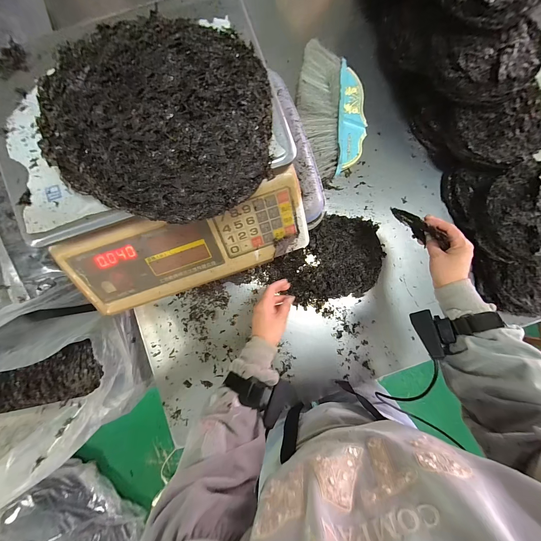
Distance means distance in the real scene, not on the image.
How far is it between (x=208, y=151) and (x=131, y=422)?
4.645 feet

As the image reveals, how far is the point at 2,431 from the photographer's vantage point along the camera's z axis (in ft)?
1.679

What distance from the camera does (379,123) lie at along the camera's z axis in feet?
1.876

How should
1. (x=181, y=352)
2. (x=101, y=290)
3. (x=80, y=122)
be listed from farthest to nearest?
1. (x=181, y=352)
2. (x=101, y=290)
3. (x=80, y=122)

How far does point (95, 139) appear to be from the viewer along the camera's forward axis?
0.233m

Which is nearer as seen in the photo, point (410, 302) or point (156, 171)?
point (156, 171)

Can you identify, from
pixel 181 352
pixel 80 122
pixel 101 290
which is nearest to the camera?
pixel 80 122

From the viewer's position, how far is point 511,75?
44.0cm

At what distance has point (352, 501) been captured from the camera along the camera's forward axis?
0.665ft

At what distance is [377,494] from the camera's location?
0.203 m

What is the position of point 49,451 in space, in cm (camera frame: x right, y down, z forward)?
(-33.3, 27.3, 36.1)

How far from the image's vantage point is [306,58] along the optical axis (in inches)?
22.49

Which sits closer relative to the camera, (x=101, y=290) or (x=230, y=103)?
(x=230, y=103)

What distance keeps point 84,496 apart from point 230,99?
1.527 m

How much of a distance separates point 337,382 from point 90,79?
59.8cm

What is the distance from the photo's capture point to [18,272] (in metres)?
0.368

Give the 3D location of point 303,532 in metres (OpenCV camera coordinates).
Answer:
(0.025, 0.195, 0.179)

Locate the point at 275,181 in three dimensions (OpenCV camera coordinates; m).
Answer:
(0.006, -0.115, 0.310)

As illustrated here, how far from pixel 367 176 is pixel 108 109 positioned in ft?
1.683

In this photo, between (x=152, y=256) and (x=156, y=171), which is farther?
(x=152, y=256)

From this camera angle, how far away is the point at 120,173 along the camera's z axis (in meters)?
0.234

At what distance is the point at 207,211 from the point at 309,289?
347mm

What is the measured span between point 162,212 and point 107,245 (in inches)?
5.08
